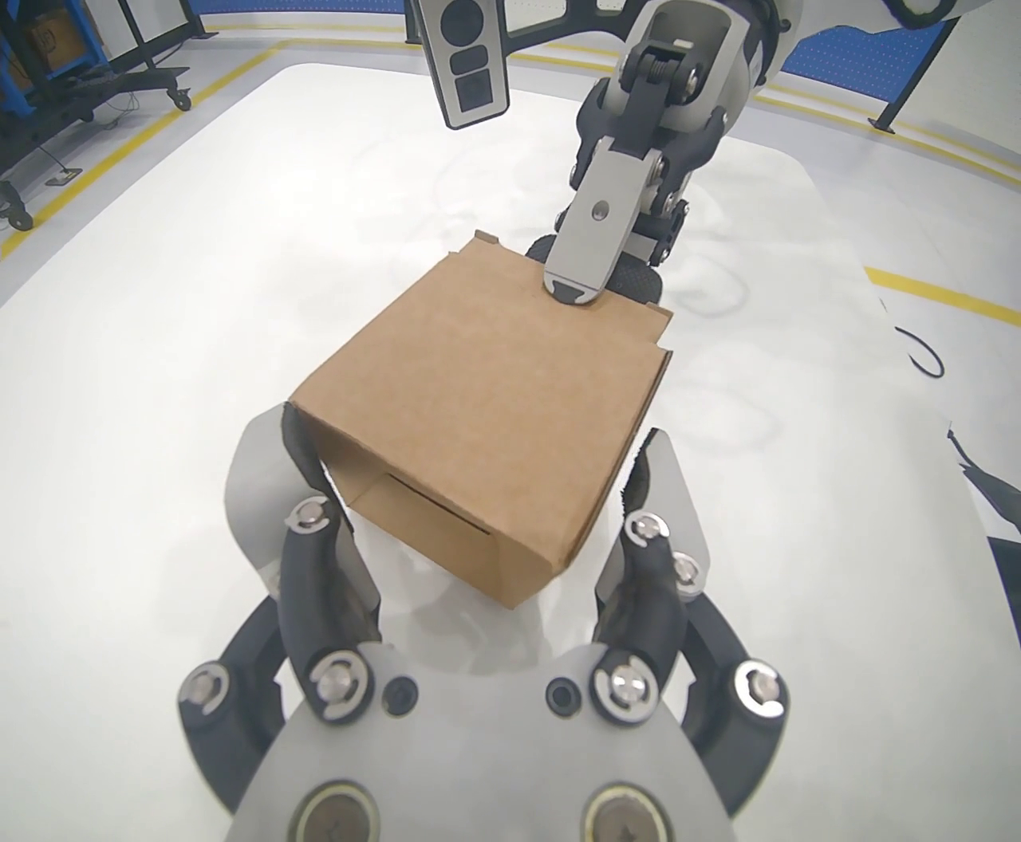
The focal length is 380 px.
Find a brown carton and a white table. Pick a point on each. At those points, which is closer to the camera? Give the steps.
Brown carton: pixel (486, 375), depth ≈ 10.9 cm
White table: pixel (159, 280), depth ≈ 22.4 cm
Compare the depths: 10.9 < 22.4
Closer: brown carton
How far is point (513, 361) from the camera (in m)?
0.112
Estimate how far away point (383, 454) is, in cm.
9.3
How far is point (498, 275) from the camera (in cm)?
13.2
